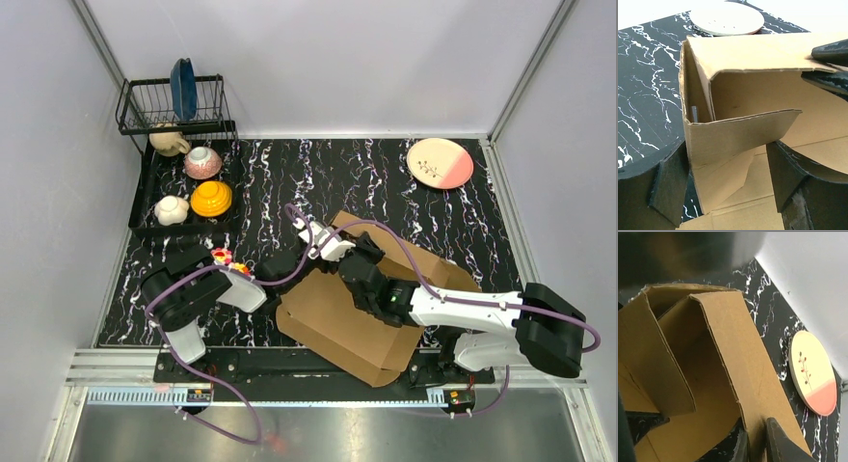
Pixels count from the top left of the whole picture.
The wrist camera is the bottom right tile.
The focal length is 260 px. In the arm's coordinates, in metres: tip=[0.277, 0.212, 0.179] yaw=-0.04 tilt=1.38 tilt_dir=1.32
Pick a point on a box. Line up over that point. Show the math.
Box: at (716, 339)
Where the gripper would land: (755, 414)
Offset right in the image ≈ -0.044 m
Offset up in the image ≈ 0.022 m
Image right, in the arm's axes = (cos(yaw), sin(yaw)) = (cos(-0.04), sin(-0.04)) = (0.999, -0.040)
Image up, in the arm's axes = (-sin(yaw), cos(yaw)) = (0.040, 0.999)
Move = offset right × image right + offset up × image up = -0.044 × (0.999, -0.040) + 0.022 × (0.040, 0.999) = (-0.043, 0.024) m
Target = tip + move = (0.277, 0.212) + (-0.043, 0.024) = (0.234, 0.236) m
Distance to move = √((-0.043)² + 0.024²) = 0.049 m
Lined up already (within 0.02 m)? 0.049 ≥ 0.02, so no
